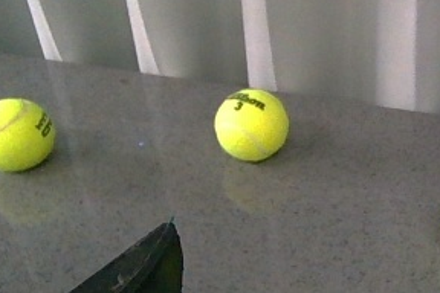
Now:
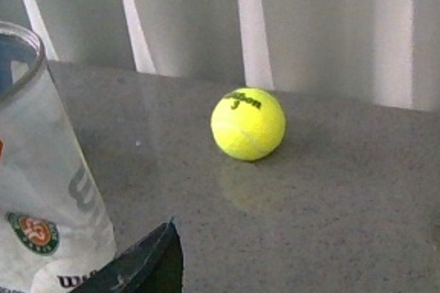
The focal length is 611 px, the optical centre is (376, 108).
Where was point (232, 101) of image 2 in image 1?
[236, 102]
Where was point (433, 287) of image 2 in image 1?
[436, 289]
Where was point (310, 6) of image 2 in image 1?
[314, 7]
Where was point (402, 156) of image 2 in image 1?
[405, 157]
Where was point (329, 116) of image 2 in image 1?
[331, 117]
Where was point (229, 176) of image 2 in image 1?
[232, 177]
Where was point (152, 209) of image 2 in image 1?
[155, 210]
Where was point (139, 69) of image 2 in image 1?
[142, 70]
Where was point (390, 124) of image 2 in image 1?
[392, 125]
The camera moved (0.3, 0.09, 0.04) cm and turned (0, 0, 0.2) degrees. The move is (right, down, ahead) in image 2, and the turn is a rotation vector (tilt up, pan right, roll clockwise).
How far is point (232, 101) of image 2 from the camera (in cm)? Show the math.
In image 1: (236, 102)
Lens distortion: small
Corrected for the turn = (236, 102) rotated by (0, 0, -0.2) degrees = (236, 102)
Parallax in x = 236 - 232 = 4 px, too small to triangulate
Depth by eye: about 56.2 cm
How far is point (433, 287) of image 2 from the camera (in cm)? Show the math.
In image 1: (436, 289)
Lens distortion: small
Corrected for the turn = (436, 289) rotated by (0, 0, -0.2) degrees = (437, 289)
Parallax in x = 437 - 433 = 4 px, too small to triangulate
Depth by eye: about 45.5 cm
